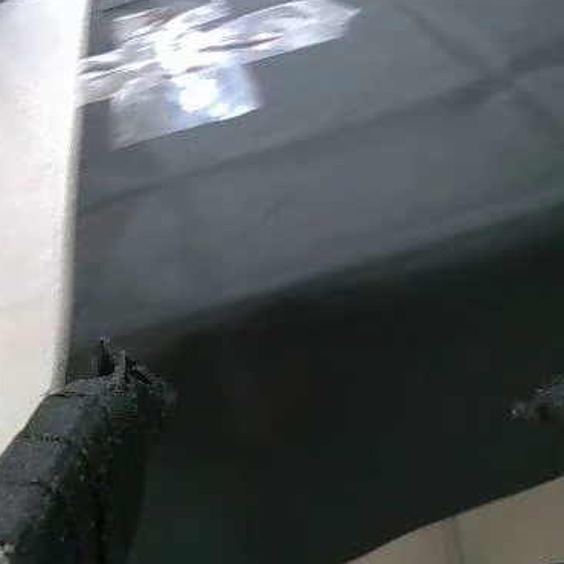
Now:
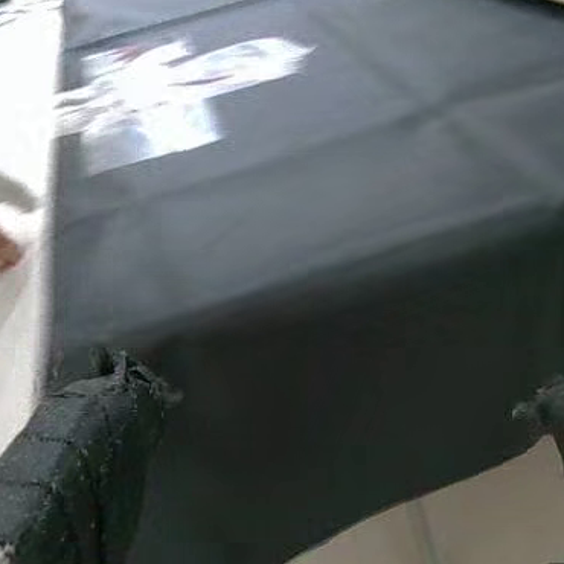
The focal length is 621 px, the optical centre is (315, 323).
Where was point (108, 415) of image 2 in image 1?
on the gripper
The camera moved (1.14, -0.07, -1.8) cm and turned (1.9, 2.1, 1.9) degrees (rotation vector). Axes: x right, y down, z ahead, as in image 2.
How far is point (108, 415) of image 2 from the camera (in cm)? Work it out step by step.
Match in image 1: it moves with the camera, so can't triangulate
Estimated depth ~ 8.2 cm
